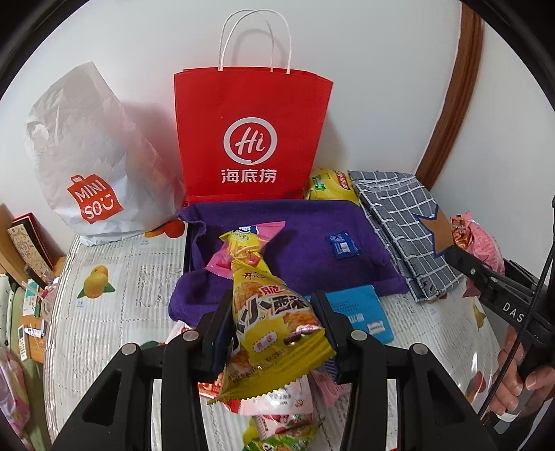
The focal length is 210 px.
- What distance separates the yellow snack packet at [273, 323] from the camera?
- 7.8 cm.
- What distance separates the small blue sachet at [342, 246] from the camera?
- 36.0 cm.
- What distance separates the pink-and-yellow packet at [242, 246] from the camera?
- 28.0 cm.
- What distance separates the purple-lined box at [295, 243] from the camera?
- 37.1 cm.
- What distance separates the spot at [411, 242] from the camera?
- 37.2 cm.
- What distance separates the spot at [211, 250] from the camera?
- 33.2 cm.
